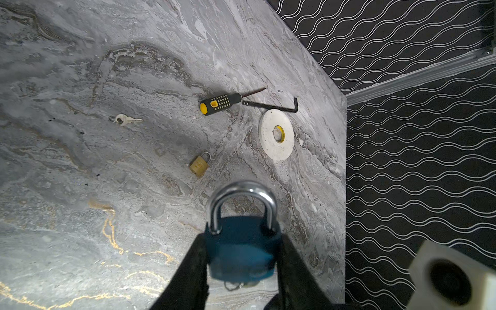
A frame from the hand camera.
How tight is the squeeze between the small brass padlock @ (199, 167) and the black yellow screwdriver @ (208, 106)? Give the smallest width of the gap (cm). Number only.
5.9
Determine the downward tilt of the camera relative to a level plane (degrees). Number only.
50
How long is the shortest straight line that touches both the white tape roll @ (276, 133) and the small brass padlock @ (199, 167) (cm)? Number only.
13.6
